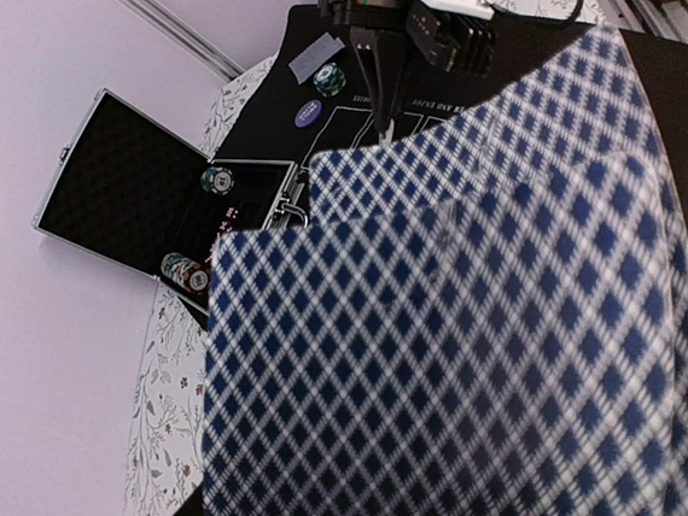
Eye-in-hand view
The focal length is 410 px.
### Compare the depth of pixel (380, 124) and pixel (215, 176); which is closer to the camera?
Pixel (380, 124).

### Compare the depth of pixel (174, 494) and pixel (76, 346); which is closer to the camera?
Pixel (174, 494).

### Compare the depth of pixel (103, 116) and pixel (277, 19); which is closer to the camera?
Pixel (103, 116).

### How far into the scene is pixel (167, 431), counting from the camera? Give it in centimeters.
Roughly 48.8 cm.

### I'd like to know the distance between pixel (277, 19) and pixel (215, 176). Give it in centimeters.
Roughly 39.0 cm.

